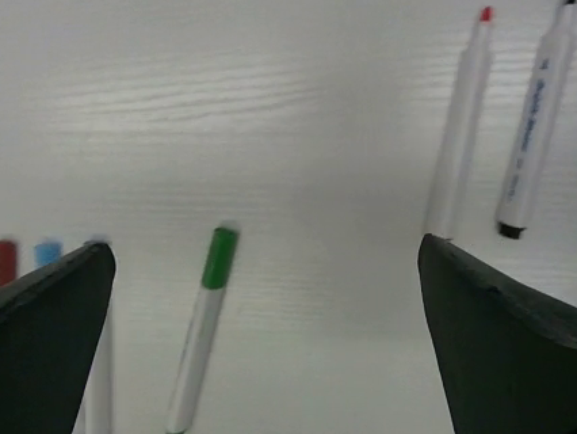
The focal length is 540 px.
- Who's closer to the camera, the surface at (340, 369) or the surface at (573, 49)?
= surface at (573, 49)
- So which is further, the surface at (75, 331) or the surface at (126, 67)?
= surface at (126, 67)
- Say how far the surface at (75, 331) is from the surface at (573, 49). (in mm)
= 226
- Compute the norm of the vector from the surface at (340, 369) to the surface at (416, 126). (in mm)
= 129
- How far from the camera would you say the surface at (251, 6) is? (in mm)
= 251
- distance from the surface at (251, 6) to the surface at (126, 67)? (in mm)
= 71
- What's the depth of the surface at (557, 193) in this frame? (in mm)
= 244
